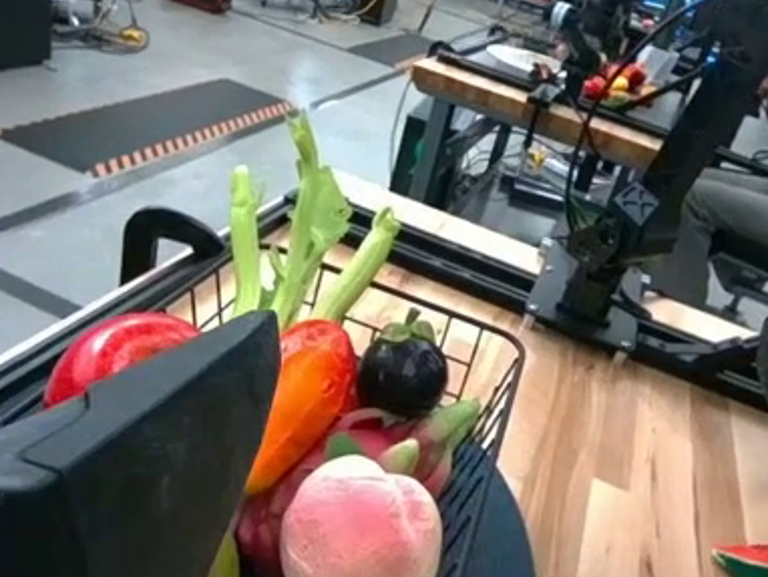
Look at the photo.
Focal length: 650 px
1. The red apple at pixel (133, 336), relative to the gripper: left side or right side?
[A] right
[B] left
[B]
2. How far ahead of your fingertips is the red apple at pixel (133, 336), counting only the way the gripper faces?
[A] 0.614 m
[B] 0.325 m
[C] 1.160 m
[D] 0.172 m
[D]
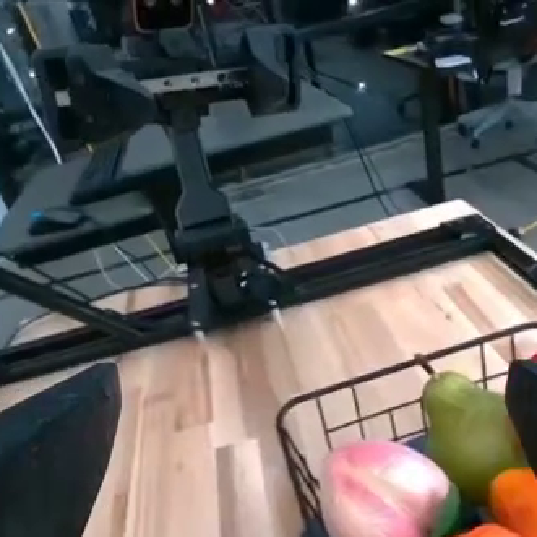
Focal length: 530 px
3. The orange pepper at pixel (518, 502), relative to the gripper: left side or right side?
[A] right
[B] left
[A]
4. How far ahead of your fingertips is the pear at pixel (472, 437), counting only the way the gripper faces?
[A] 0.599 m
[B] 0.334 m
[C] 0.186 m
[C]
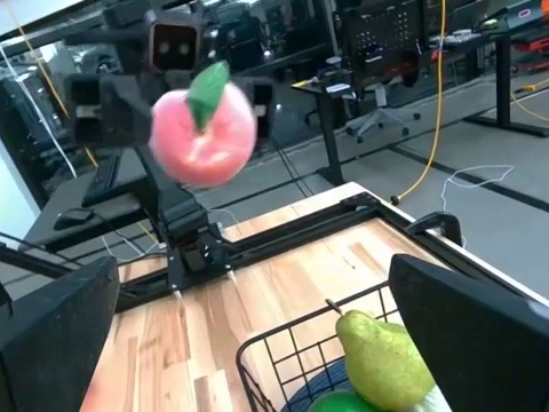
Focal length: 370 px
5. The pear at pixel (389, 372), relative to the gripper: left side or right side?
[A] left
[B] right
[B]
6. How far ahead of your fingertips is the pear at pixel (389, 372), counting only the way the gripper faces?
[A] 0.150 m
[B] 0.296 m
[A]
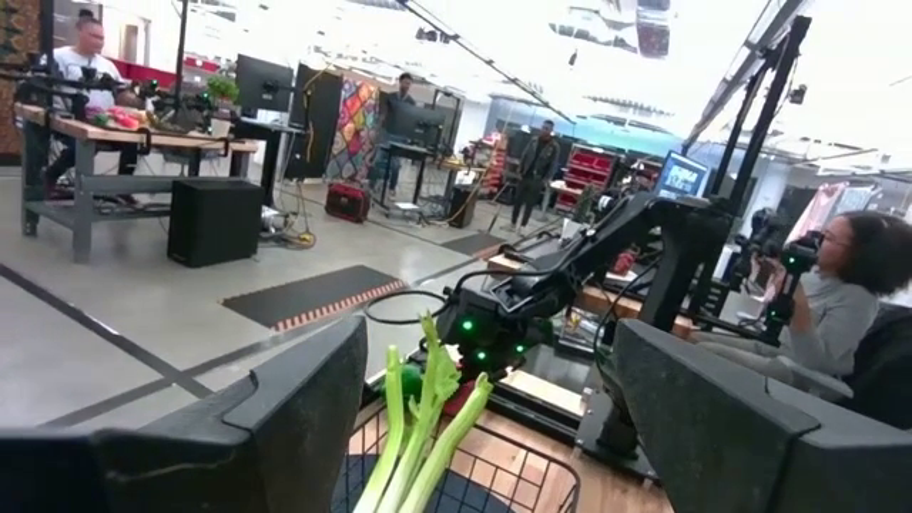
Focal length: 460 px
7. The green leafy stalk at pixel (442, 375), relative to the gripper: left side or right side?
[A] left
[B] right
[A]
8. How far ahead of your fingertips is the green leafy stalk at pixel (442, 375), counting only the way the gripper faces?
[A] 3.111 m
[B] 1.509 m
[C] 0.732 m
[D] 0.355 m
[D]
